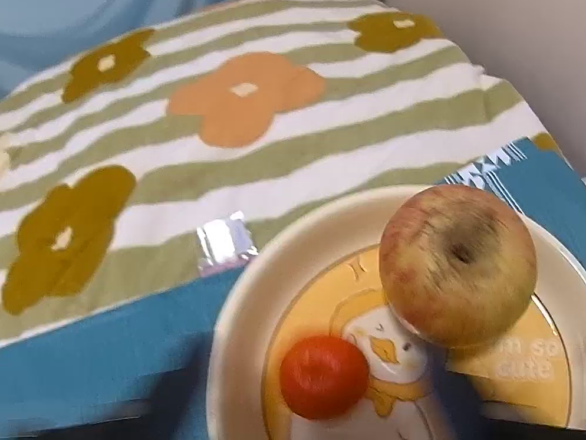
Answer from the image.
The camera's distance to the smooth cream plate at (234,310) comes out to 155 millimeters.
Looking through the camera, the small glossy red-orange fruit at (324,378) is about 143 millimeters away.
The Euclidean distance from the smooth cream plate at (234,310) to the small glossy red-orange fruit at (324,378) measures 49 millimeters.
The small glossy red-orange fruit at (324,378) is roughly 40 millimeters across.
